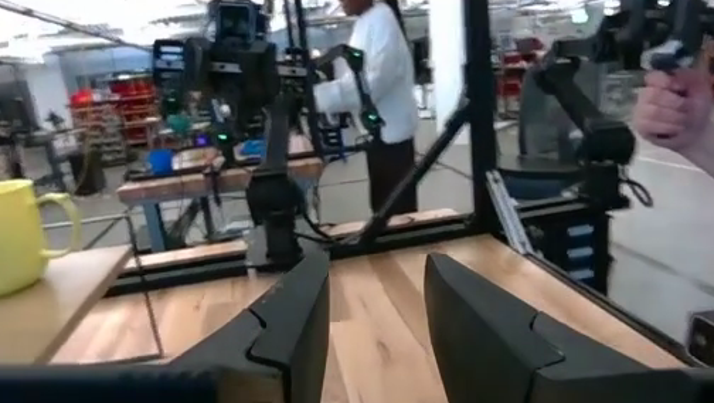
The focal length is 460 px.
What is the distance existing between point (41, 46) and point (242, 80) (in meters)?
5.37

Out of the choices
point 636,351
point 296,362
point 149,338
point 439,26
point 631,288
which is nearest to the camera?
point 296,362

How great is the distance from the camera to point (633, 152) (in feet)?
2.76

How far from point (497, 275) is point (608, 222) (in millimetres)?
343

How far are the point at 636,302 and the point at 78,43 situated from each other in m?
5.41

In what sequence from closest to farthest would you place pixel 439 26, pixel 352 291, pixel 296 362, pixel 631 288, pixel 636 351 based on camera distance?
pixel 296 362
pixel 636 351
pixel 352 291
pixel 631 288
pixel 439 26

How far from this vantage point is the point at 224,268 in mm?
756

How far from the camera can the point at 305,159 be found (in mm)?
1762

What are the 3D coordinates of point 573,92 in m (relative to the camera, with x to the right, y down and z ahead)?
(0.438, -0.220, 0.938)

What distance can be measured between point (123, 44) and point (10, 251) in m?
5.26

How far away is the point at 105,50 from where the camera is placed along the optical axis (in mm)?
4791

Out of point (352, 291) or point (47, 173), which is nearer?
point (352, 291)

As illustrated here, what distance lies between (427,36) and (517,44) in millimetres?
1084

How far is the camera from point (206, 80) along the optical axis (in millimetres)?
551

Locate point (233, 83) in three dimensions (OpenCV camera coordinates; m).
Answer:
(-0.151, -0.144, 0.551)

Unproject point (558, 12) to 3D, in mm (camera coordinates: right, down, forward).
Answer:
(2191, -2060, 5000)

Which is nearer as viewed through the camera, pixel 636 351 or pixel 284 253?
pixel 636 351

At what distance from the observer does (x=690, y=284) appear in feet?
7.91

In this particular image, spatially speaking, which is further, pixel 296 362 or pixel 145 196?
pixel 145 196

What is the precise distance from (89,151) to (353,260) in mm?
5155

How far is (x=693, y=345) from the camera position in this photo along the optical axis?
429 mm

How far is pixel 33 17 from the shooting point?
4.54m

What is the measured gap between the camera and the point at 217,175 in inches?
70.64
